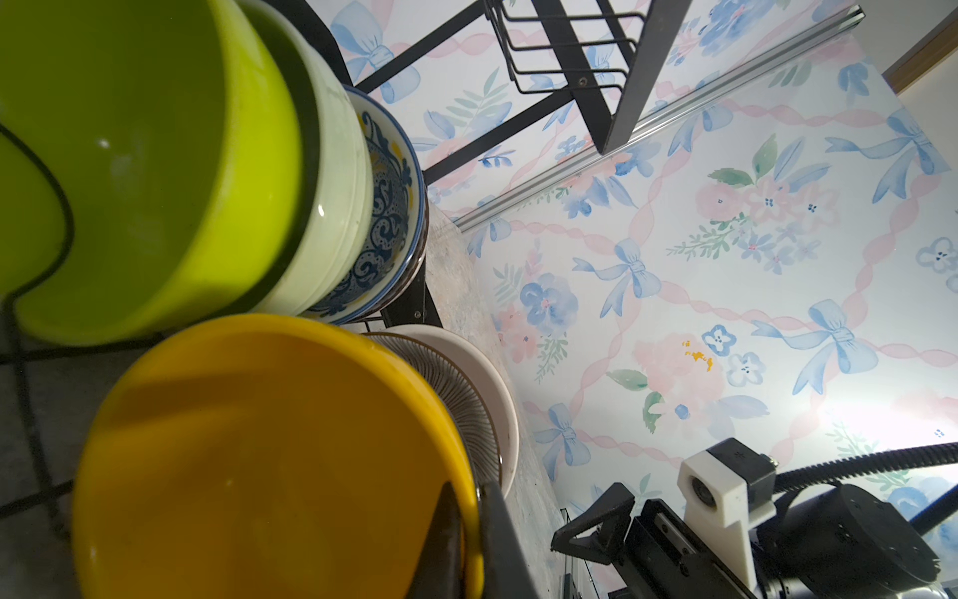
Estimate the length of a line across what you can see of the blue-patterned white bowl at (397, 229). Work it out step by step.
Actual span ≈ 9.3 cm
Edge pixels: (359, 317), (392, 117)
Span in pixels = √((392 - 359)² + (317 - 117)²) = 203 px
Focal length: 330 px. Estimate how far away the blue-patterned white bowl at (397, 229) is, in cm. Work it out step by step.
Depth = focal length × actual span / span in pixels = 330 × 9.3 / 203 = 15.1 cm
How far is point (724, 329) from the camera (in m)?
0.71
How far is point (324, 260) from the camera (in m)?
0.12
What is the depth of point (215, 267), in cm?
8.5
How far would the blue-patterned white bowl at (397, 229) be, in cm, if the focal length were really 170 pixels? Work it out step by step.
Depth = focal length × actual span / span in pixels = 170 × 9.3 / 203 = 7.8 cm
